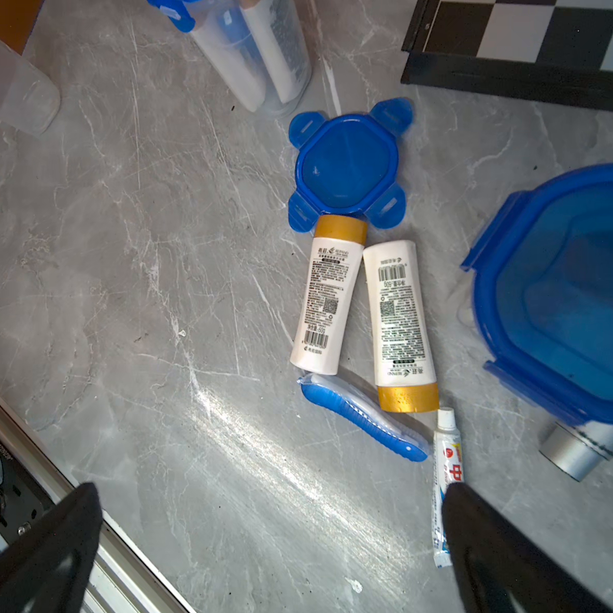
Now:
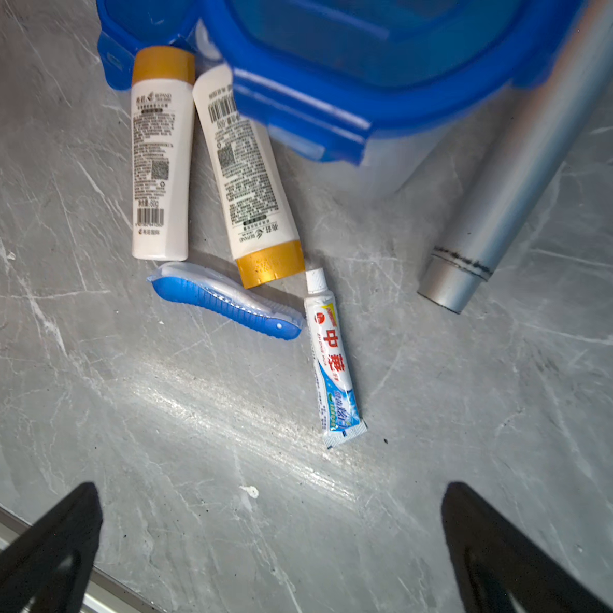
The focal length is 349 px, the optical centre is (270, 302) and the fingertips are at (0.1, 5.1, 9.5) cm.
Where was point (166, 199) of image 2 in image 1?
[331, 328]
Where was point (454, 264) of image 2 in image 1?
[580, 441]
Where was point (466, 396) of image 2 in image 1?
[575, 552]
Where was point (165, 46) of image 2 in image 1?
[347, 216]
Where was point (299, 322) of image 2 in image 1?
[426, 449]
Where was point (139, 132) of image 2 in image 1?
[317, 274]
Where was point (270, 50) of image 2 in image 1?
[524, 355]
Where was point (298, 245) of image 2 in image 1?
[435, 387]
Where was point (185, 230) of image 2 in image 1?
[339, 352]
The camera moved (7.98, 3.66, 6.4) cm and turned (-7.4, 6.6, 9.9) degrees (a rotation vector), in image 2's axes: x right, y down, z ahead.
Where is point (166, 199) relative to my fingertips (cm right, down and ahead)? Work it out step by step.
In image 1: (331, 328)
Lens distortion: small
Without the rotation = (331, 328) rotated by (7.4, -6.6, -9.9) degrees = (290, 276)
Shift in x = 290 - 166 = 124 px
Pixels from centre = 290 - 270 = 20 px
Depth = (focal length × move right - pixels from centre × move ahead) / shift = (349 × 7.98 - 20 × 6.4) / 124 = (2785.02 - 128) / 124 = 2657.02 / 124 = 21.4 cm
Right of the camera ≈ -6.4 cm
Down from the camera ≈ -5.9 cm
From the fingertips = (right, down, depth) - fingertips = (-6.4, -5.9, 21.4) - (0.1, 5.1, 9.5) = (-6.5, -11.0, 11.9) cm
Is that point where the fingertips would close? no
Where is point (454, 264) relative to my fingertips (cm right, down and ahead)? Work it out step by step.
In image 1: (580, 441)
Lens distortion: small, but non-square pixels can throw off triangulation
Depth by eye ≈ 18.1 cm
Right of the camera ≈ 9.6 cm
Down from the camera ≈ -1.8 cm
From the fingertips = (right, down, depth) - fingertips = (9.6, -1.8, 18.1) - (0.1, 5.1, 9.5) = (9.5, -6.9, 8.6) cm
Is that point where the fingertips would close? no
